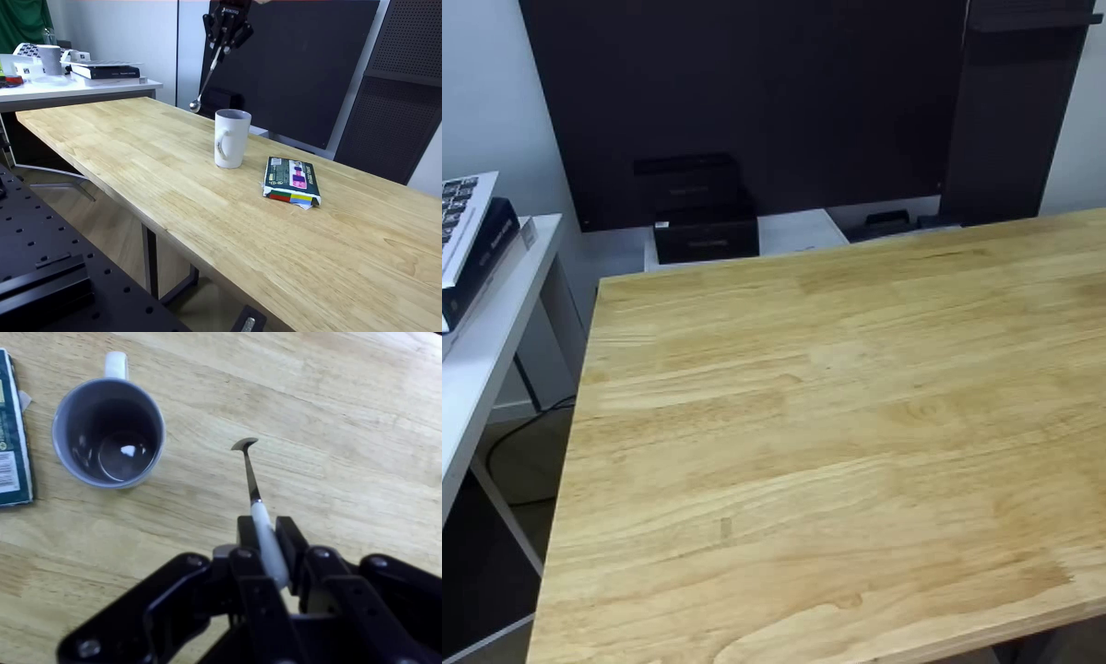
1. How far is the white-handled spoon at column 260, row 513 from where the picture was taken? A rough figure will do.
I'd say 177 mm.
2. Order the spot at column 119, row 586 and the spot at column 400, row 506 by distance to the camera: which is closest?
The spot at column 119, row 586, I think.
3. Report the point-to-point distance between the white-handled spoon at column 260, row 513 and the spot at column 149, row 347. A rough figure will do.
Close to 298 mm.
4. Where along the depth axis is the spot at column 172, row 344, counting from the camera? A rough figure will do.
397 mm, roughly.
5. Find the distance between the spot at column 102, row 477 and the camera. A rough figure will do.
That's 362 mm.
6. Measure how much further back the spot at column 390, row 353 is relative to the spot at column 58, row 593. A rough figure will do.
Roughly 78 mm farther from the camera.
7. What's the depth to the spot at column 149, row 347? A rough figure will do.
392 mm.
